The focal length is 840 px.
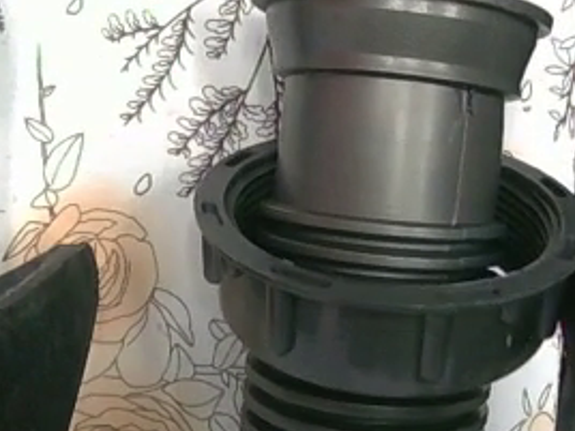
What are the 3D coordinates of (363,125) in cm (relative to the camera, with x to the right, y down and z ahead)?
(1.2, -1.5, 13.4)

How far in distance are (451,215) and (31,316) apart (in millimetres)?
67

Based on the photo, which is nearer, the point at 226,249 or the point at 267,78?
the point at 226,249

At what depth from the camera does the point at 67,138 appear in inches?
6.55

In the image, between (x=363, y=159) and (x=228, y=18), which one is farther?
(x=228, y=18)

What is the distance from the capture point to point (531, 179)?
0.15 metres

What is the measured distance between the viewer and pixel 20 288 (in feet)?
0.41

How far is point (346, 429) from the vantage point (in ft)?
0.43

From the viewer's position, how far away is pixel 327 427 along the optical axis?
0.13m

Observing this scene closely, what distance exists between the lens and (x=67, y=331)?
0.455 ft

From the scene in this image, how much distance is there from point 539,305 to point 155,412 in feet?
0.28

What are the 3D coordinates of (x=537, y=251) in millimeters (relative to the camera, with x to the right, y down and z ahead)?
(43, 6, 144)

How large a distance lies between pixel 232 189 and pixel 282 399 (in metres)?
0.04

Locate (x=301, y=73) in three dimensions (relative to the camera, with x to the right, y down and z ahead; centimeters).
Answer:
(0.2, -2.4, 14.1)

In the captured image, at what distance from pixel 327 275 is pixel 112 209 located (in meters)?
0.06

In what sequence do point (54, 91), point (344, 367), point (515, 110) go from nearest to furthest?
point (344, 367)
point (54, 91)
point (515, 110)

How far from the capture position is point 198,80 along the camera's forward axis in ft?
0.57

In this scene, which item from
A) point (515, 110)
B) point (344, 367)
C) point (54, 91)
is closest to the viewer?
point (344, 367)

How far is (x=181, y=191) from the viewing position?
0.17m

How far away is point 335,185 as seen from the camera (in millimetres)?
137

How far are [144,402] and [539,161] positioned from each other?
0.11 meters

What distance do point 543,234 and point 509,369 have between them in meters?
0.03
